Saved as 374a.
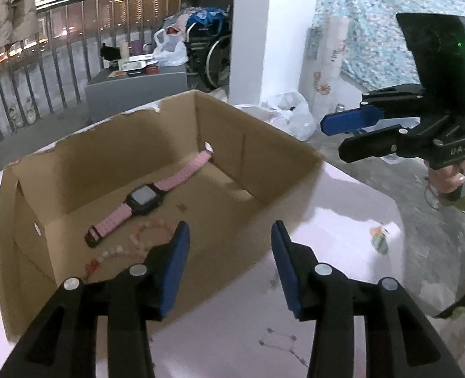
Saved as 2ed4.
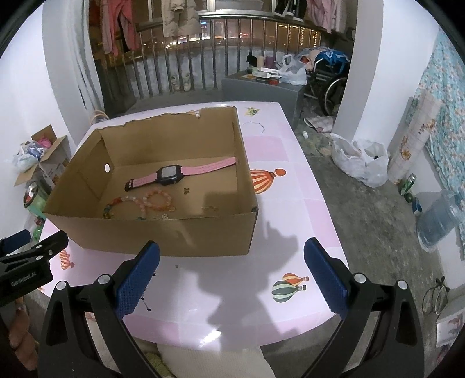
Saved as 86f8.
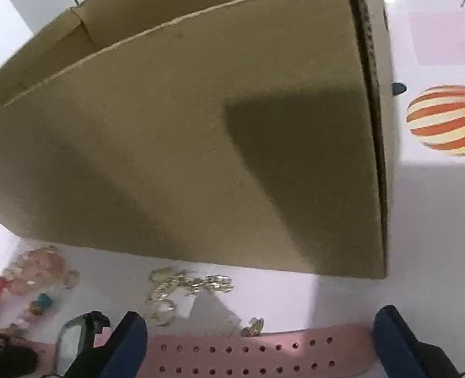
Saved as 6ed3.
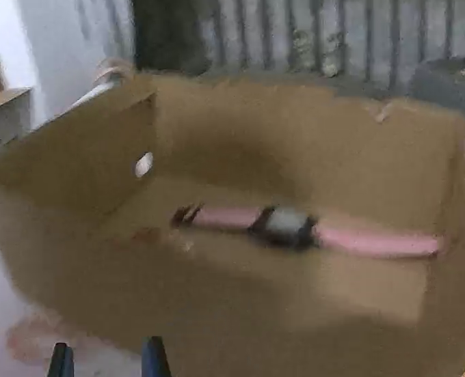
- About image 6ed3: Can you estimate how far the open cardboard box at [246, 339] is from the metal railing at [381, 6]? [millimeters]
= 2253
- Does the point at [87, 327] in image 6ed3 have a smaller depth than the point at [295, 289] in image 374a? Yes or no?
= No
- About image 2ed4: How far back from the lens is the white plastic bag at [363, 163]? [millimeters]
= 888
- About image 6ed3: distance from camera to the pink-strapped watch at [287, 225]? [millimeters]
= 343
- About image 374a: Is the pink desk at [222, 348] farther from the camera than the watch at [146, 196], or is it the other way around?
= watch
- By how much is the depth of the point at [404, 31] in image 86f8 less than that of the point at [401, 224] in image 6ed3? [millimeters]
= 115
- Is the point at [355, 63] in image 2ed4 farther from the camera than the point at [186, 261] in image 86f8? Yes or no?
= Yes
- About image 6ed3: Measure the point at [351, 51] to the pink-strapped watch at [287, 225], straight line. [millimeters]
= 2117
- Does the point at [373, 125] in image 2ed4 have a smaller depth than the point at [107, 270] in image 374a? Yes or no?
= No
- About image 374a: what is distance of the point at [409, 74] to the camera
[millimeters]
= 969
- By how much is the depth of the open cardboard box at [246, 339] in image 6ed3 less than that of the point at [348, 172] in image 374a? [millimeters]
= 924
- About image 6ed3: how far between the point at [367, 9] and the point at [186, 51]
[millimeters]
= 1071
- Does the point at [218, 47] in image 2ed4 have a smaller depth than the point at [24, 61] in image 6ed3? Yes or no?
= No
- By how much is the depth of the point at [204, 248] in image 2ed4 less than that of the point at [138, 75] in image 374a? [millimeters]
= 745
